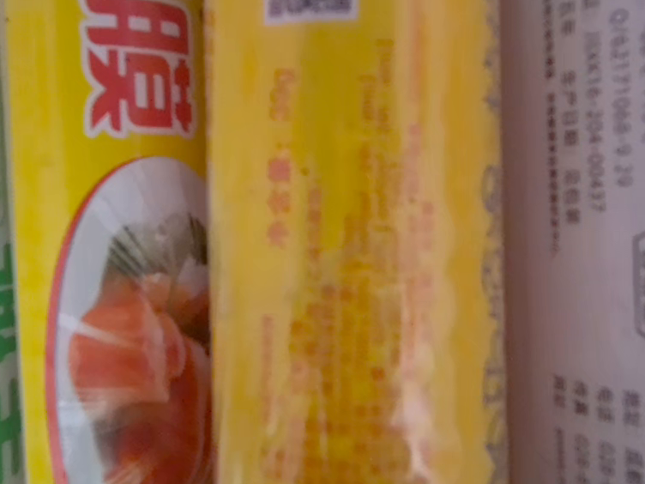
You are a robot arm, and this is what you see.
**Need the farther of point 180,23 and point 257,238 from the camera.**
Point 180,23 is further away.

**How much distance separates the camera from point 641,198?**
It's roughly 2.8 in from the lens.

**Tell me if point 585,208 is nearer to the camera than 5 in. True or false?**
True.

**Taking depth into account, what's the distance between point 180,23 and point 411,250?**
I get 2.1 in.

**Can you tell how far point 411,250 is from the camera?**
Point 411,250 sits about 2.7 in away.

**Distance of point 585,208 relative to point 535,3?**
That's roughly 1.1 in.

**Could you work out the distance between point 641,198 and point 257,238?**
Close to 1.9 in.

